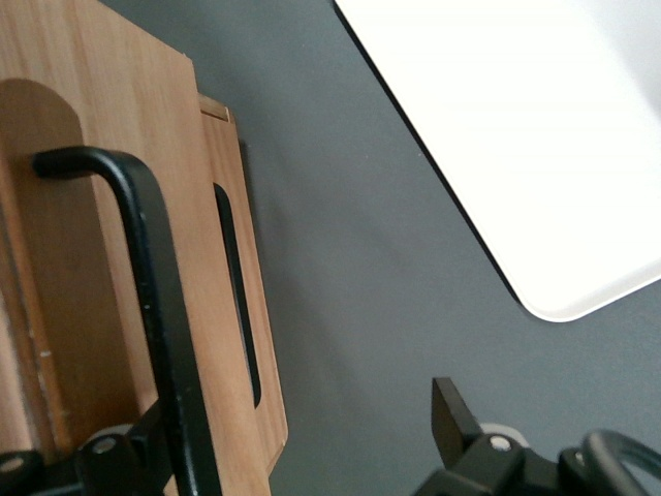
The camera sees the point at <365, 363> at a depth of forty centimetres.
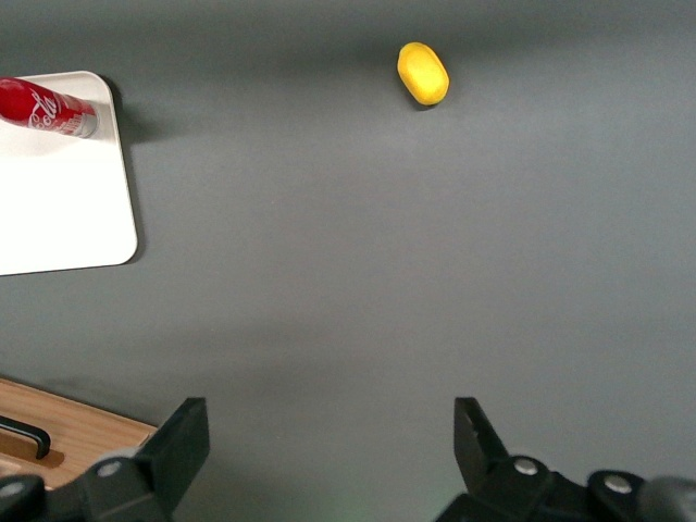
The camera sees the point at <119, 131> at a depth of fifty-nine centimetres.
